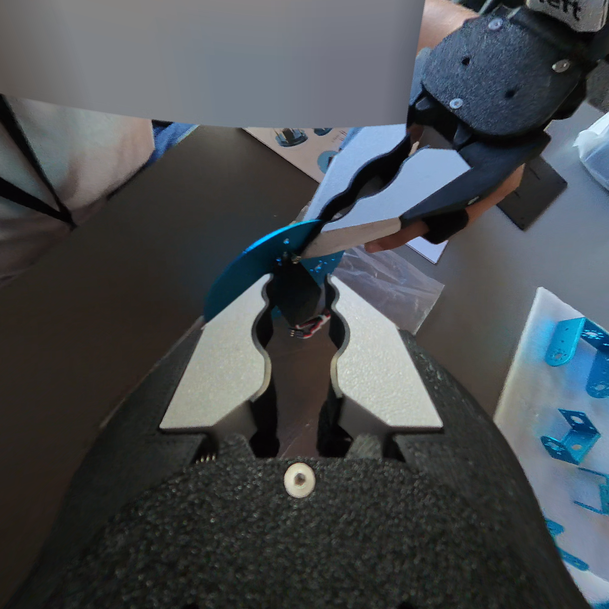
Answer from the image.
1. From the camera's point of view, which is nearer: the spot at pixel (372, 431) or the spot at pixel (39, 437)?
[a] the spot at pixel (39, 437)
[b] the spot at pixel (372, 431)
b
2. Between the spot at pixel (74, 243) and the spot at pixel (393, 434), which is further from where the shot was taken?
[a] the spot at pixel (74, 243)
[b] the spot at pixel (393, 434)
a
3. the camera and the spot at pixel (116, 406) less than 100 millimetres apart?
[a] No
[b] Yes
a
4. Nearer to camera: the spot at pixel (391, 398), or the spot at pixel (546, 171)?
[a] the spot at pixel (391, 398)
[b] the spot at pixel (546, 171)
a
